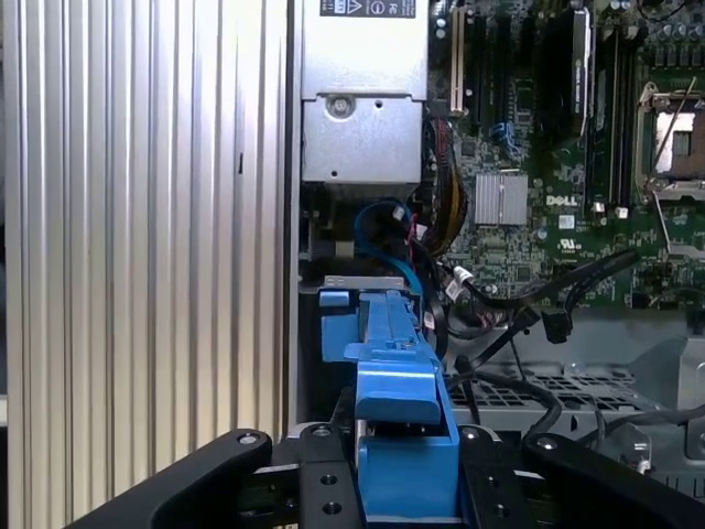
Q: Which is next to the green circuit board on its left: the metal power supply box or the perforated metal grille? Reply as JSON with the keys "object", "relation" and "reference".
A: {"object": "metal power supply box", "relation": "left of", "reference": "green circuit board"}
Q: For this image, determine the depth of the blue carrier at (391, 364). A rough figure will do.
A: 12cm
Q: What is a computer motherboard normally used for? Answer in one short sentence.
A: It connects a computer's parts so they can work together.
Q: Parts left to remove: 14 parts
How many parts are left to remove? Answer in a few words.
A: 14 parts
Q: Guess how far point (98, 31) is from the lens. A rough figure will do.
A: 39cm
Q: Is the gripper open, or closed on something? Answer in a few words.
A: Closed on something
